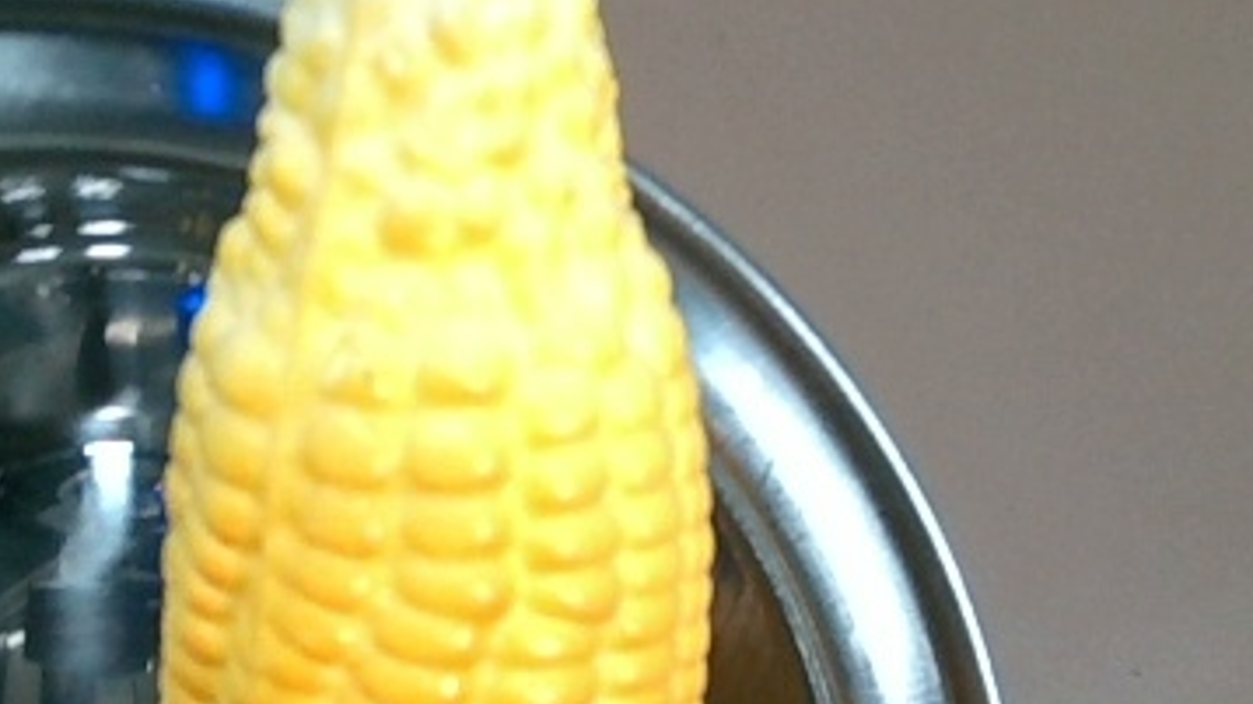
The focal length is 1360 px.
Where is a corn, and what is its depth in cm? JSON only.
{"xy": [439, 551], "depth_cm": 9.8}
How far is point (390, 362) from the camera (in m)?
0.095
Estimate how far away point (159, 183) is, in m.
0.158
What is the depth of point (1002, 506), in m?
0.318
